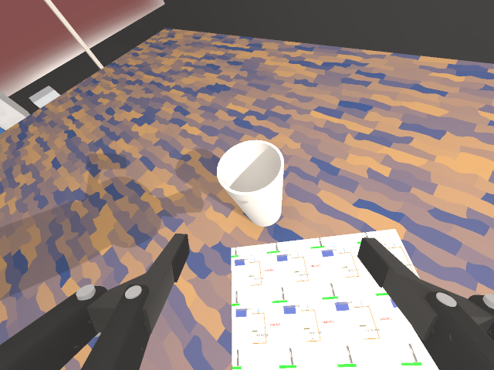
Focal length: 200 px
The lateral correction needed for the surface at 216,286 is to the left.
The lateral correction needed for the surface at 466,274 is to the right.
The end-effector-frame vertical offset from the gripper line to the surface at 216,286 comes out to 14.8 centimetres down.
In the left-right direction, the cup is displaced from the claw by 0.6 centimetres left.
